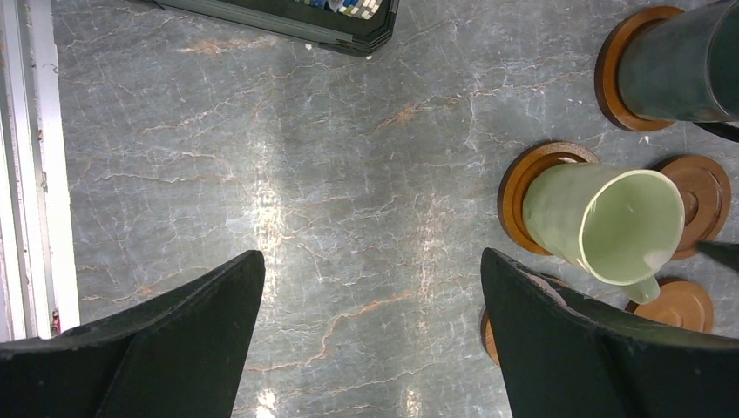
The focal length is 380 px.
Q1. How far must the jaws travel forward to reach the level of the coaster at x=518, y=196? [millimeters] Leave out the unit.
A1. 149

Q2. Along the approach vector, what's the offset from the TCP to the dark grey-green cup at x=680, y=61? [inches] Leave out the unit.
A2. 7.0

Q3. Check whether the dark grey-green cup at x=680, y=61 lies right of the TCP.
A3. Yes.

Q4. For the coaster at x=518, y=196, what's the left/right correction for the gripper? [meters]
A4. 0.136 right

